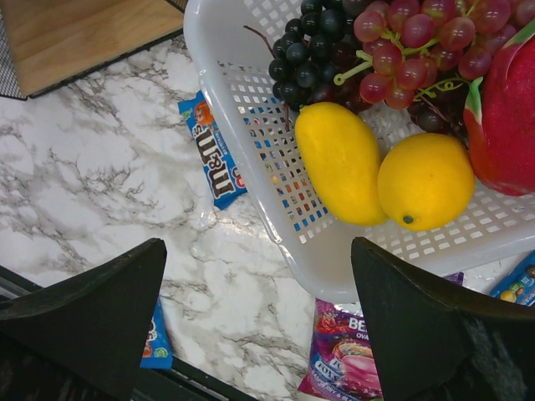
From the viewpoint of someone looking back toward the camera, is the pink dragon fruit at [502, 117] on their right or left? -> Left.
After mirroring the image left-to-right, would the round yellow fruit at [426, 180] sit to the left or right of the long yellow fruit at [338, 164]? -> Left.
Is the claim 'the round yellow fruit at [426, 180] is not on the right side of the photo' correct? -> No.
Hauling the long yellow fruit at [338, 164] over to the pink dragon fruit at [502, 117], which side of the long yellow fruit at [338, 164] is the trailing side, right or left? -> Left.
